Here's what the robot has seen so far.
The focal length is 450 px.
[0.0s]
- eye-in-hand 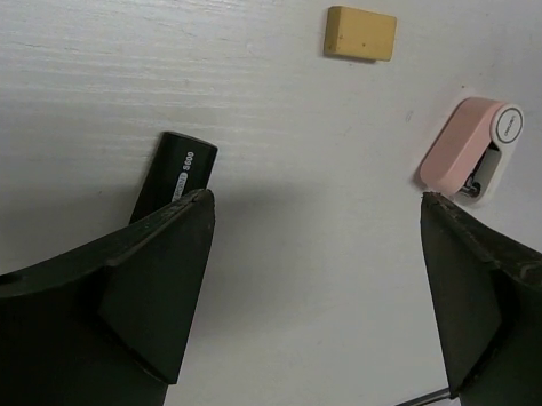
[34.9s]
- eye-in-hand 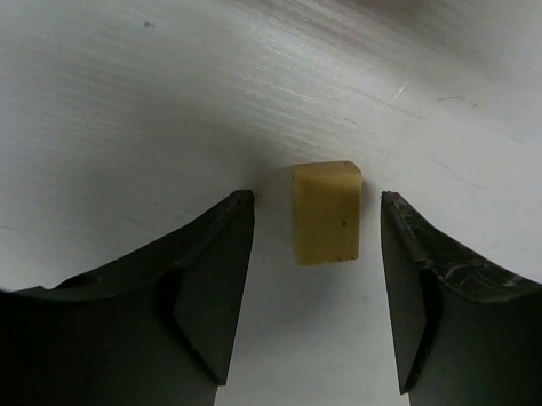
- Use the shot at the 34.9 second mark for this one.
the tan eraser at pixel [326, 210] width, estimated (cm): 2.2
